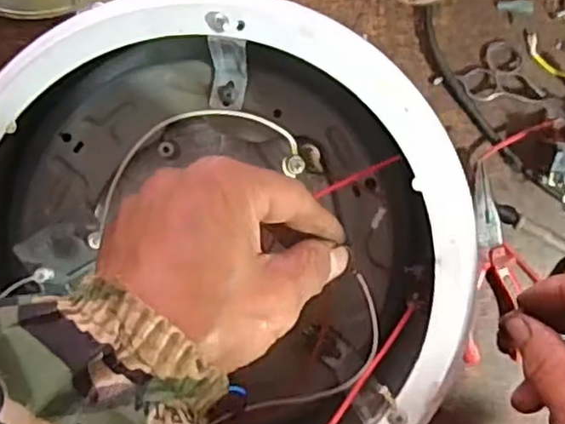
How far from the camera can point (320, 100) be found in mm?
356

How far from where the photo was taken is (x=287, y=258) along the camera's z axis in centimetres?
29.4

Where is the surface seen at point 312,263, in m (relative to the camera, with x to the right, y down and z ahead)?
(0.013, 0.022, 0.301)

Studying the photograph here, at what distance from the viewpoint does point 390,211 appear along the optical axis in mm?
358

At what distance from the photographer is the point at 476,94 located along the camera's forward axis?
49.5cm

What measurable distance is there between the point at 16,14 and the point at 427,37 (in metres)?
0.30

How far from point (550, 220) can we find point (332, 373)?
9.32 inches

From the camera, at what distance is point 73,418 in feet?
0.74

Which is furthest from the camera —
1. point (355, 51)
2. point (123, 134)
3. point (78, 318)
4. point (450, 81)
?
point (450, 81)

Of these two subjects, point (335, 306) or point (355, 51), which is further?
point (335, 306)

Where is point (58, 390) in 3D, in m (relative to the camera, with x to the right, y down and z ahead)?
(-0.075, 0.059, 0.225)

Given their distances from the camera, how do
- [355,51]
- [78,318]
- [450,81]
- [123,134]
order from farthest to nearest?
1. [450,81]
2. [123,134]
3. [355,51]
4. [78,318]

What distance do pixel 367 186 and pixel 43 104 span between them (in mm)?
189

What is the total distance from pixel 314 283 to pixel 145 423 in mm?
100

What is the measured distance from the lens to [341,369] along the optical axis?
36.5 centimetres

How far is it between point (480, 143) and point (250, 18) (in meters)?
0.26

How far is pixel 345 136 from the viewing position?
1.169ft

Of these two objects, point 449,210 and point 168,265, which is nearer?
point 168,265

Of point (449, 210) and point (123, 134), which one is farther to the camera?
point (123, 134)

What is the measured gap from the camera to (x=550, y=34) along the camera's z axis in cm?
49.3

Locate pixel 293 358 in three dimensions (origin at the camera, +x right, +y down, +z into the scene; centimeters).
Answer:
(0.5, 7.6, 36.4)

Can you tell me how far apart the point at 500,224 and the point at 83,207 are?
30.8 cm

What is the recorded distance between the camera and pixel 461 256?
30.8 centimetres
